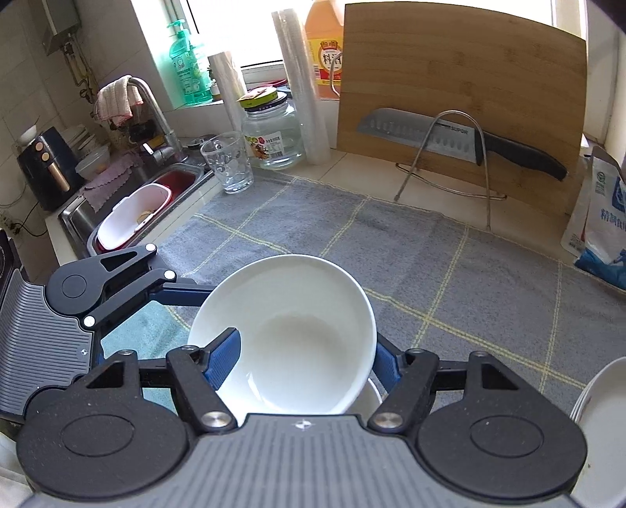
<question>what is distance of pixel (x=369, y=117) to the camera
I need it in inches. Answer in JSON.</question>
<answer>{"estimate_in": 15}</answer>
<question>What is the distance between the camera and the knife at (x=442, y=137) in inches? Answer in JSON.</question>
<answer>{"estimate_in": 13}</answer>
<question>Estimate how far from the lens the cutting board at (x=462, y=78) is. I need it in inches. Answer in JSON.</question>
<answer>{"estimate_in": 11}</answer>
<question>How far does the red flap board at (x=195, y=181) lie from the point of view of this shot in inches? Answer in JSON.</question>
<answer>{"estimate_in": null}</answer>
